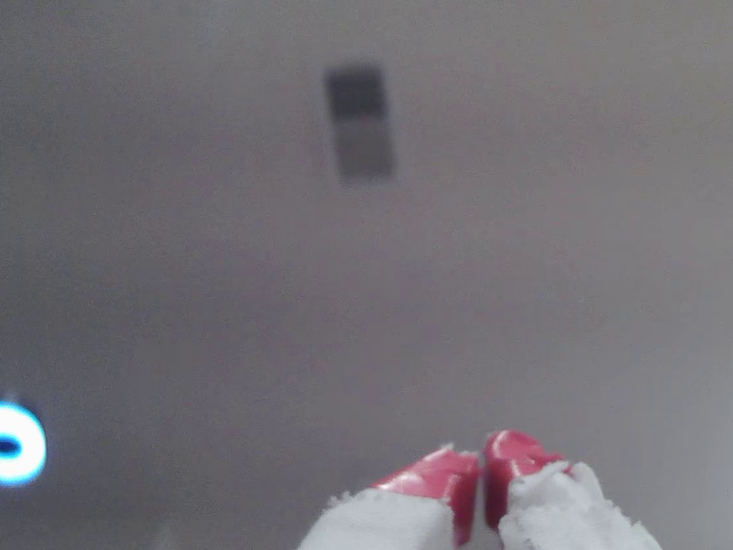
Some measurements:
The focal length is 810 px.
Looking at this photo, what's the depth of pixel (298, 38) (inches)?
37.3 inches

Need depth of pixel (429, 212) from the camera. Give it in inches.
40.6 inches

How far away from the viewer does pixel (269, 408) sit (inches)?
47.5 inches

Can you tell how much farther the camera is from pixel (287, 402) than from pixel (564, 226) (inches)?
7.0 inches

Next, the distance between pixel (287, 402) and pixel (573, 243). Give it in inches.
19.0 inches

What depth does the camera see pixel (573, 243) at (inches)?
40.4 inches

